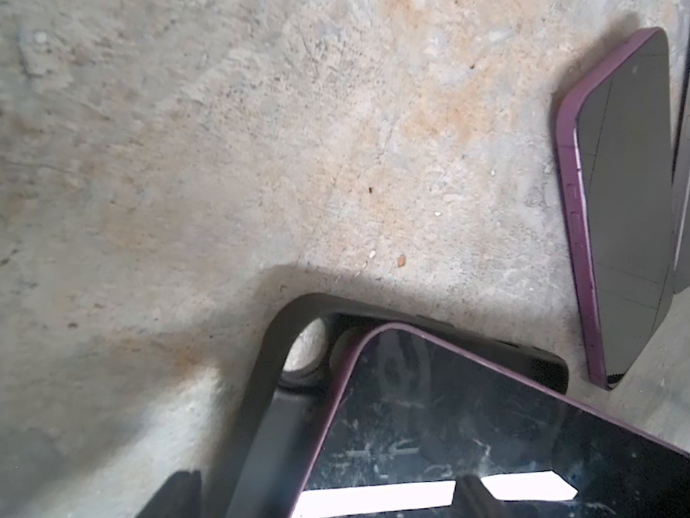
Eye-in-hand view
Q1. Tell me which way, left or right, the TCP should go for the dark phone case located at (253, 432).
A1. Left, judging by the image.

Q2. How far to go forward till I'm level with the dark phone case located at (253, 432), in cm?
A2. About 2.0 centimeters.

